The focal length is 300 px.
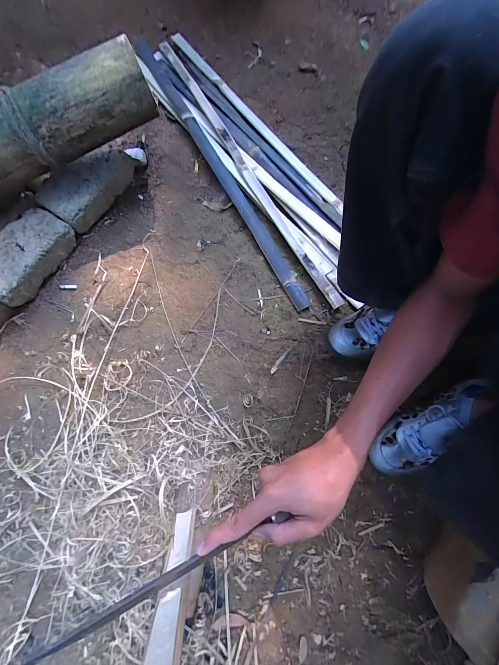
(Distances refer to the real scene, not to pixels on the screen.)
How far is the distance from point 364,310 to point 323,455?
371 millimetres

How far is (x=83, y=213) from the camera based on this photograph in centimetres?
64.9

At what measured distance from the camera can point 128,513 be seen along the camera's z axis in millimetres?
514

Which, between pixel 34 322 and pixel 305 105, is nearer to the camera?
pixel 34 322

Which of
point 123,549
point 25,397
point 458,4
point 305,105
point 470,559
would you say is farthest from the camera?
point 305,105

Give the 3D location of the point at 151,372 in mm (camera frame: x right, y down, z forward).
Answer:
(-203, 83, 612)

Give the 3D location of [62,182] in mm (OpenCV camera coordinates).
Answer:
(-406, -325, 643)

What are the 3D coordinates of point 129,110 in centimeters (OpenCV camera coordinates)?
(-21.9, -40.7, 54.1)

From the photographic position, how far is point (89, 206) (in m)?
0.647

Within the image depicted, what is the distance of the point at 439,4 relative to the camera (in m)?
0.223

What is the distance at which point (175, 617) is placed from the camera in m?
0.260

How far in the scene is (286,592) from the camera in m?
0.503

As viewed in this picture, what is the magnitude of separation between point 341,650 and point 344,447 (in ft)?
1.439

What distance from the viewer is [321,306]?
0.651 meters

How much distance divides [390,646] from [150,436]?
529 mm

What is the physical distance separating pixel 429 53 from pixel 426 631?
0.761 metres

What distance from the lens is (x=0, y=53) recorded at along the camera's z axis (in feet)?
2.674

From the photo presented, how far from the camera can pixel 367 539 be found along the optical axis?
52.0 centimetres

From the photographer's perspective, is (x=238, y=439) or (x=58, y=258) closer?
(x=238, y=439)

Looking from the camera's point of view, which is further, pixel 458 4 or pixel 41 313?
pixel 41 313

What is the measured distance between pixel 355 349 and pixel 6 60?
1.177m

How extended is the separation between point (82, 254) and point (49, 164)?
7.12 inches

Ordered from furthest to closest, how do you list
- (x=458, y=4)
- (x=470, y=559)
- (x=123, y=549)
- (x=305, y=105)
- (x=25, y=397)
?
(x=305, y=105)
(x=25, y=397)
(x=123, y=549)
(x=470, y=559)
(x=458, y=4)
